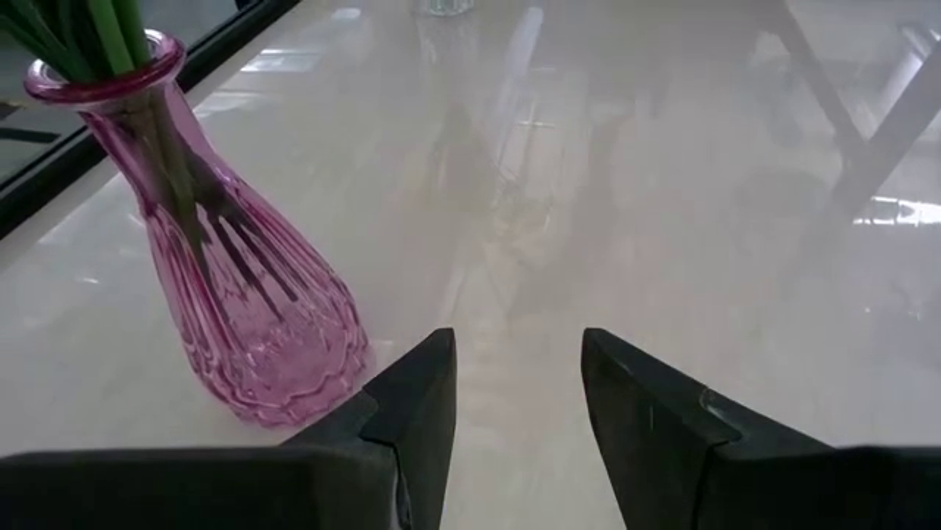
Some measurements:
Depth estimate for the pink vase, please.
It's roughly 16.5 centimeters from the lens.

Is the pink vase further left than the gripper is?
yes

